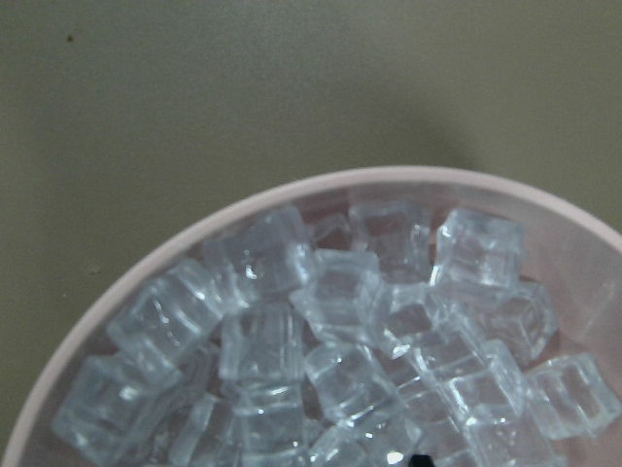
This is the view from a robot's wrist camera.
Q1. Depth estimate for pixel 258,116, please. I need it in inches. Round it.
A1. Maybe 8 inches.

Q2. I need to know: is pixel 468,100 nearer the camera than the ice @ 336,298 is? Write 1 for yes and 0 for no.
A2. 0

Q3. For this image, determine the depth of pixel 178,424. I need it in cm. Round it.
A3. Estimated at 15 centimeters.

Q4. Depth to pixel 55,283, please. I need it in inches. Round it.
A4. Roughly 8 inches.

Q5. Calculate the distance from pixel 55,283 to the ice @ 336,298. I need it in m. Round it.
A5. Somewhere around 0.13 meters.

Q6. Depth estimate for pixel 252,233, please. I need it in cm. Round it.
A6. It's roughly 11 centimeters from the lens.

